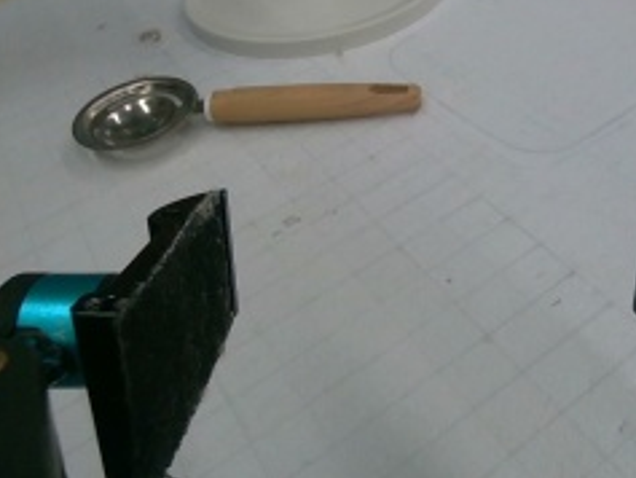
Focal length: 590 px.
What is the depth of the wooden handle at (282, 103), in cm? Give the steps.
Real size: about 11.9 cm
Opposite edges: (207, 108), (419, 96)
Size in the image = sqrt((419 - 207)^2 + (108 - 96)^2) = 212 px
Depth = focal length * real size / size in the image = 590 * 11.9 / 212 = 33.1 cm
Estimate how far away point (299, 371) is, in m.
0.227
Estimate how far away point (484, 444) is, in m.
0.199
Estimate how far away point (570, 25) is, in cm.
37.1
